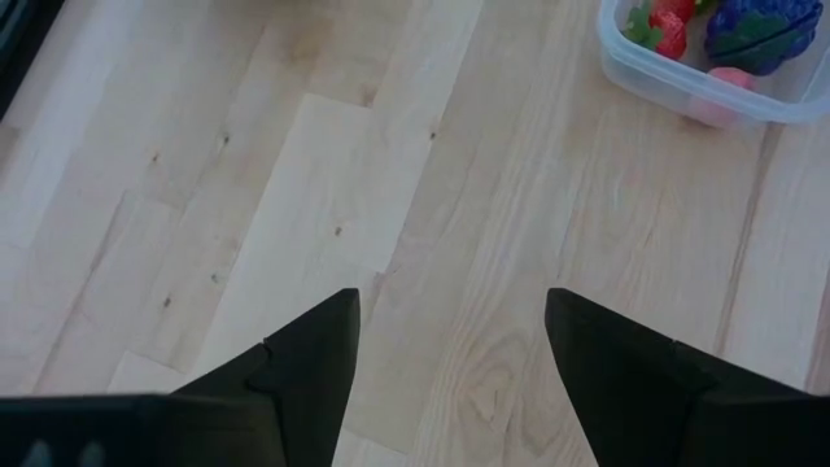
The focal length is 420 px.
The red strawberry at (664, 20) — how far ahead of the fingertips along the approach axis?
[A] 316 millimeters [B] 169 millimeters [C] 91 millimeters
B
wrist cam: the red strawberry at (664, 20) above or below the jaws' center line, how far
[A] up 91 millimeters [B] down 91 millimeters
A
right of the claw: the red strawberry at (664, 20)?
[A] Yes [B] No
A
